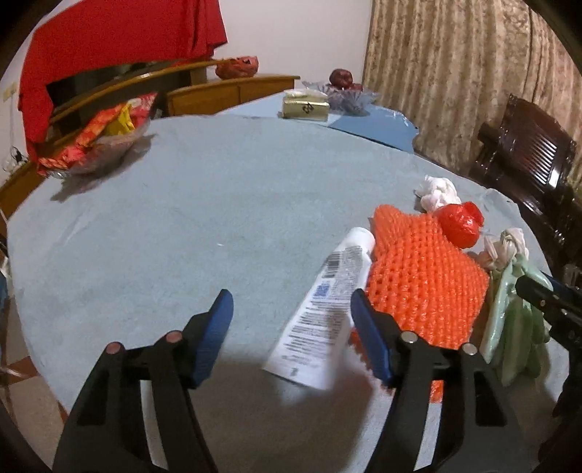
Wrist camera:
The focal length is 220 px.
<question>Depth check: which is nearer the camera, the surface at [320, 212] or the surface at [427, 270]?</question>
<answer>In the comparison between the surface at [320, 212] and the surface at [427, 270], the closer to the camera is the surface at [427, 270].</answer>
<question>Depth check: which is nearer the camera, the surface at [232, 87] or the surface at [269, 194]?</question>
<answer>In the comparison between the surface at [232, 87] and the surface at [269, 194], the closer to the camera is the surface at [269, 194].</answer>
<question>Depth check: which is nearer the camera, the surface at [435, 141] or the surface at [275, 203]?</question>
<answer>In the comparison between the surface at [435, 141] and the surface at [275, 203], the closer to the camera is the surface at [275, 203].</answer>
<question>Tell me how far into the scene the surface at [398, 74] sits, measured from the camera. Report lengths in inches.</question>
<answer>Relative to the camera, the surface at [398, 74] sits at a depth of 63 in.</answer>
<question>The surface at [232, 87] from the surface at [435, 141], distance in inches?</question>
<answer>A straight line from the surface at [232, 87] to the surface at [435, 141] would be 72 in long.</answer>
